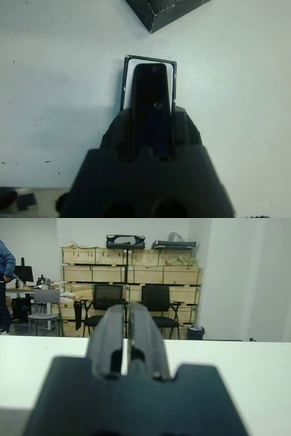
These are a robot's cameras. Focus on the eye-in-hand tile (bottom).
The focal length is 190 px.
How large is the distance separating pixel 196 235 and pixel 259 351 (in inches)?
102.02

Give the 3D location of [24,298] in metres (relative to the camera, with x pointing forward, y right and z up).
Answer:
(3.093, -2.110, 0.502)

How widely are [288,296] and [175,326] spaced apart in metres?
1.504

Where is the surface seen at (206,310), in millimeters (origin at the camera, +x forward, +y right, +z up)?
(2637, 803, 219)

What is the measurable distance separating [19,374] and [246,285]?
9.135 feet

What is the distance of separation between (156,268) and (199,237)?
0.720 meters

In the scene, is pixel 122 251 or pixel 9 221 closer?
pixel 122 251

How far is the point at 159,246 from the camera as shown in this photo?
280.4 cm

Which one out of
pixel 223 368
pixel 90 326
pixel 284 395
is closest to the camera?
pixel 284 395

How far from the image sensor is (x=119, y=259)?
272.6cm

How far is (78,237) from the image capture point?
291.6cm

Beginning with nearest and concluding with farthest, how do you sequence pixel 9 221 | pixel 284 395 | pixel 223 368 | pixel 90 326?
pixel 284 395 < pixel 223 368 < pixel 90 326 < pixel 9 221

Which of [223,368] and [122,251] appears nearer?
[223,368]

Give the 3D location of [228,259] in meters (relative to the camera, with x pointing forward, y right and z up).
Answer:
(2.534, 1.038, 0.851)

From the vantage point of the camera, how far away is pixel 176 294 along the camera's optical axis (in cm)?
270.6

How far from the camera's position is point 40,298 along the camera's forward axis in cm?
230.3

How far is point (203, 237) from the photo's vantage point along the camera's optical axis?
8.536ft

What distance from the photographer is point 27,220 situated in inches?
145.65

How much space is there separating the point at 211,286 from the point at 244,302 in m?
0.481

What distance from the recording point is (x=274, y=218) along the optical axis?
245.1 cm

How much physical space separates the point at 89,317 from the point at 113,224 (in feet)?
5.063

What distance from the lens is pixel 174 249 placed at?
285.6 cm

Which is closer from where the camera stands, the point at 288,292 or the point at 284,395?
the point at 284,395
